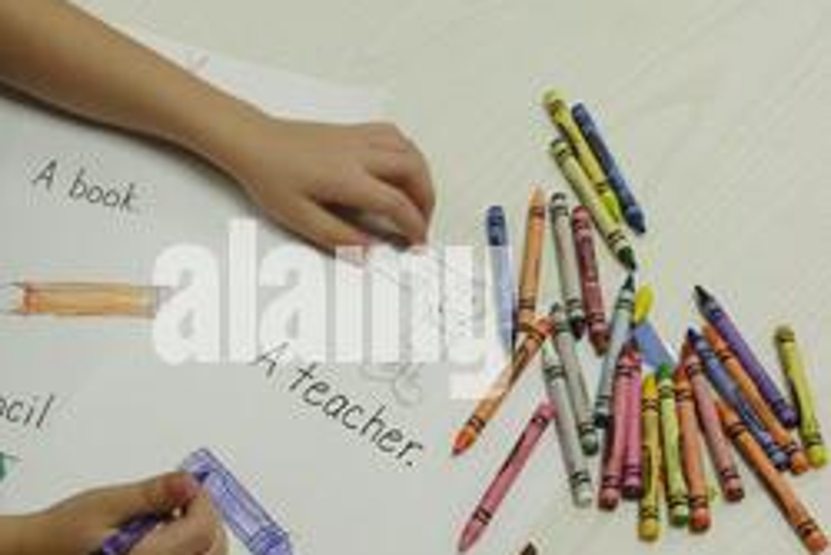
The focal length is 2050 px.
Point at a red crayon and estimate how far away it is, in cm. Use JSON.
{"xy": [590, 280], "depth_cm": 98.2}
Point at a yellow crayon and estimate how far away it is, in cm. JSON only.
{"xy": [649, 463], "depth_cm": 93.0}
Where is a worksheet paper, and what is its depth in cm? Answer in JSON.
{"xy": [327, 520], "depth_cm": 91.9}
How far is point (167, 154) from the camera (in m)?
1.04
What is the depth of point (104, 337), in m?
0.97
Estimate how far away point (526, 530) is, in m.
0.92
